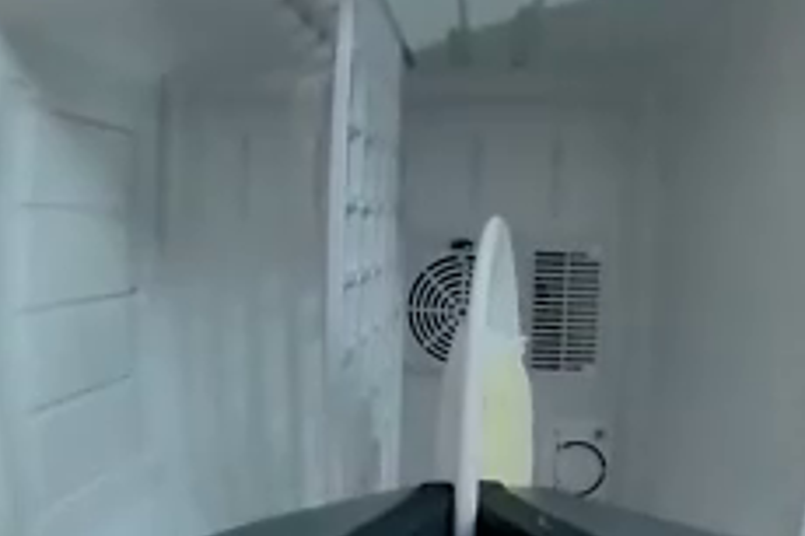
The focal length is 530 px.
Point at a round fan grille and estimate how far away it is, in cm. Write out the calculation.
Position in the image: (446, 282)
Edges: (421, 348), (453, 251)
Apparent size = sqrt((453 - 421)^2 + (348 - 251)^2) = 102 px
True size ≈ 7.3 cm
Depth = focal length * true size / apparent size = 530 * 7.3 / 102 = 37.9 cm
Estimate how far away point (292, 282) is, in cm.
37.7
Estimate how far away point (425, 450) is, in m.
0.38
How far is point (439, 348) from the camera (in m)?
0.37
